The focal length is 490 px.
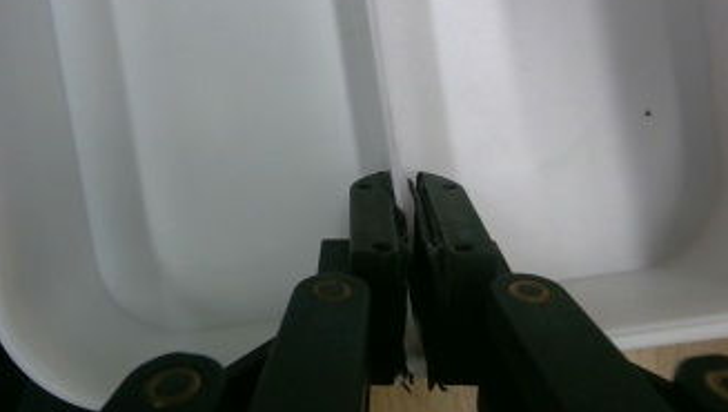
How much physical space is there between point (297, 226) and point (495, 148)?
4.6 centimetres

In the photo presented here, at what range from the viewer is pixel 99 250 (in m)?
0.109

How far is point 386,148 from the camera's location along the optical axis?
103 mm

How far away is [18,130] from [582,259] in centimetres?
11.9

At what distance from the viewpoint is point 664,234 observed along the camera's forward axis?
0.343 feet

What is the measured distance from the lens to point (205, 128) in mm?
106

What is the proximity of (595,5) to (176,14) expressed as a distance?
90mm

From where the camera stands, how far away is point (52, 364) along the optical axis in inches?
3.40

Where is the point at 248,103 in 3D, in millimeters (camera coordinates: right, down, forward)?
(-25, -23, 105)

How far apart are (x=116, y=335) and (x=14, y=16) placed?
6.9 cm

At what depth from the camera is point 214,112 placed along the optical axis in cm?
10.6

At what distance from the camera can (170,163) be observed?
107mm

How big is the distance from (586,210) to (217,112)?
0.274 ft

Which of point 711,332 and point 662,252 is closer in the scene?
point 711,332

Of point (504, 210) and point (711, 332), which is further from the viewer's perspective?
point (504, 210)

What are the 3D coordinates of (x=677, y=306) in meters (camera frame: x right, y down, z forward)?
(0.058, 0.018, 0.089)

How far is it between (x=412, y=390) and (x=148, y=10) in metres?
0.103

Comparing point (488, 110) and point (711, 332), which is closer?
point (711, 332)

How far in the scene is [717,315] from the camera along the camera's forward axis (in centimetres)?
8.4

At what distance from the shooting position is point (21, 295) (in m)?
0.089

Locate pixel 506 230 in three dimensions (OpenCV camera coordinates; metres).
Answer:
(0.031, 0.005, 0.106)
